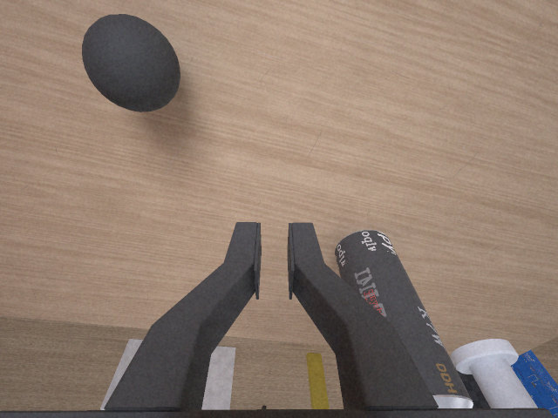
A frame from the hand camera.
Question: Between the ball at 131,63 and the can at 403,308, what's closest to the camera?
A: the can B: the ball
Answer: B: the ball

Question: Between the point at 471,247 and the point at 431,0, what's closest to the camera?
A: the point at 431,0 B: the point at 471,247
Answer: A: the point at 431,0

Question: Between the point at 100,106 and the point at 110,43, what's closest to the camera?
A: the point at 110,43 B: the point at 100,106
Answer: A: the point at 110,43

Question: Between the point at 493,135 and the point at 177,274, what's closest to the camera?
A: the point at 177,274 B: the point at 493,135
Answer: B: the point at 493,135

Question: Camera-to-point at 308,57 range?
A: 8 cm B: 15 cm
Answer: B: 15 cm

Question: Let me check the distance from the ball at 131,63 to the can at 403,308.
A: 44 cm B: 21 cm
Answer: B: 21 cm

